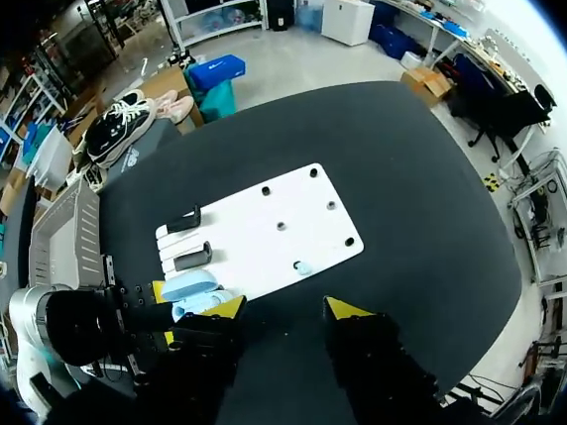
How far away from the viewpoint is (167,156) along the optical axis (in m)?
0.373

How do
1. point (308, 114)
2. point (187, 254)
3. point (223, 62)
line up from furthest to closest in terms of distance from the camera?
point (223, 62) → point (308, 114) → point (187, 254)

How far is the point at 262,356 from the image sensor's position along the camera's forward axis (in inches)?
9.56

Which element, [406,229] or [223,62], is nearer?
[406,229]

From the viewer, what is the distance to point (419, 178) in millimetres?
328

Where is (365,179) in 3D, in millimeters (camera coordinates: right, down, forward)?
(137, -56, 330)

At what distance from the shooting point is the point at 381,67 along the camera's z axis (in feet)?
5.437

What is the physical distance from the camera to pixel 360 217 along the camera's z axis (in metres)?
0.307

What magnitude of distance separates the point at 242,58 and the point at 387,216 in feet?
7.427

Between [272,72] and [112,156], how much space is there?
63.62 inches

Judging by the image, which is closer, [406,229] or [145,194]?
[406,229]

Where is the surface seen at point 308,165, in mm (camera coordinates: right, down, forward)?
(41, -76, 334)

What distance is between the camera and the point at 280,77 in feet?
5.148

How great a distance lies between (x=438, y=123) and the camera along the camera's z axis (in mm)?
385

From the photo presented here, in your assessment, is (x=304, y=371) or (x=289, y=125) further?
(x=289, y=125)

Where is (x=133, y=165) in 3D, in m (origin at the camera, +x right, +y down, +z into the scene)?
(-0.337, -0.108, 0.374)

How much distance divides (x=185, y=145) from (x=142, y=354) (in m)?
0.374

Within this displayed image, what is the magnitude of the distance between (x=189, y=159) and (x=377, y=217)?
34.9 cm

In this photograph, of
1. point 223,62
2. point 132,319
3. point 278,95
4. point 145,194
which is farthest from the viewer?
point 278,95

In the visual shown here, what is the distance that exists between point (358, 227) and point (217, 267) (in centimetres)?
21.7

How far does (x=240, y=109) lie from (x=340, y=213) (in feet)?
4.668

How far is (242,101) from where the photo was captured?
145.7 cm

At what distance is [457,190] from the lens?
1.040 feet
